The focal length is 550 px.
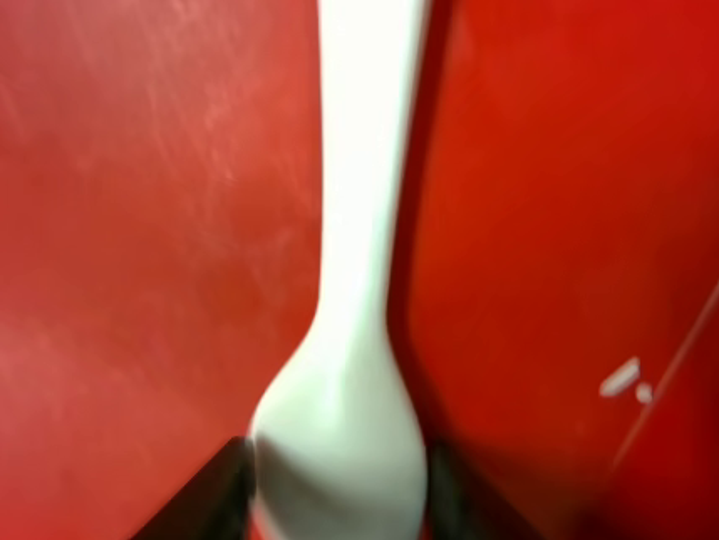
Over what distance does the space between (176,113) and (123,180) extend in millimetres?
17

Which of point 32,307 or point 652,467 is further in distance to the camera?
point 32,307

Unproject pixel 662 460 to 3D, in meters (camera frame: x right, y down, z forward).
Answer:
(0.049, 0.031, 0.090)

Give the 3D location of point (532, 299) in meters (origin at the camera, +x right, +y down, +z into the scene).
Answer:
(0.028, 0.005, 0.090)

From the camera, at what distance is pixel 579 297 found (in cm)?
8.9

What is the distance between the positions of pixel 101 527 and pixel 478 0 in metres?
0.13

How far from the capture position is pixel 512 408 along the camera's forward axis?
0.09m

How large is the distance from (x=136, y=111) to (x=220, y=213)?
0.03 m

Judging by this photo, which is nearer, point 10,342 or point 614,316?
point 614,316

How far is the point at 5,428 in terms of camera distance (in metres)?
0.12

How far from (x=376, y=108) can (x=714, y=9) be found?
0.05 meters

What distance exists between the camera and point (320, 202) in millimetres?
94

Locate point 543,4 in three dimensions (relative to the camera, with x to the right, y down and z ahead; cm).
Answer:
(2.8, -4.1, 8.3)

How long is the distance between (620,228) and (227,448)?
0.07 m

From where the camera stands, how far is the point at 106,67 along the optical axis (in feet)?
0.33

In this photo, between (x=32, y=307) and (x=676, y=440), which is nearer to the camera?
(x=676, y=440)

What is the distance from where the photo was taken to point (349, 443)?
0.09 m

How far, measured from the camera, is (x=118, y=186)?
103 millimetres

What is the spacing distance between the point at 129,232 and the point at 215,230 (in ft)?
0.06

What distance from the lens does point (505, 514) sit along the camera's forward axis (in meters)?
0.07

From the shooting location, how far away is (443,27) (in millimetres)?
86
